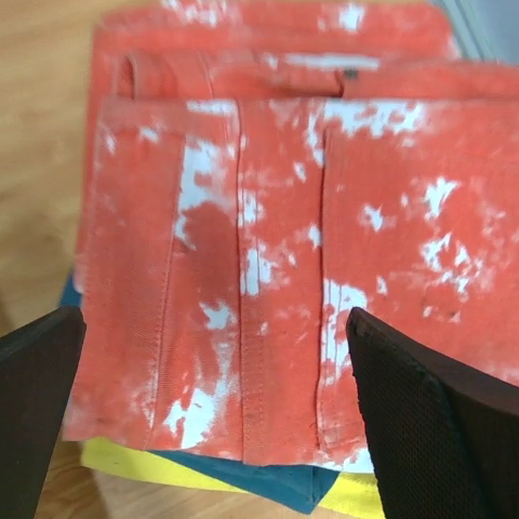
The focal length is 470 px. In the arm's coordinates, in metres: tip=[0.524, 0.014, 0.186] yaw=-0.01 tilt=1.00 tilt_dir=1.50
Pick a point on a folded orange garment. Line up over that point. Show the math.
Folded orange garment: pixel (380, 249)
Spot straight below the gripper: (201, 318)
Gap right in the picture: about 0.090 m
Gap up in the picture: about 0.034 m
Picture right, in the arm's axes = (cos(yaw), sin(yaw)) = (cos(-0.01), sin(-0.01)) = (1.000, -0.010)
Picture up, in the arm's axes = (-sin(yaw), cos(yaw)) = (0.010, 1.000)
Move = gap right * picture right + gap up * picture up = 0.090 * (1.000, -0.010) + 0.034 * (0.010, 1.000) = (0.090, 0.033) m
Target = tip + move = (0.524, 0.014) + (0.090, 0.033) = (0.614, 0.047) m
Distance to move = sqrt(0.090^2 + 0.033^2) = 0.096 m
Lined up before the move (within 0.02 m)? 0.096 >= 0.02, so no
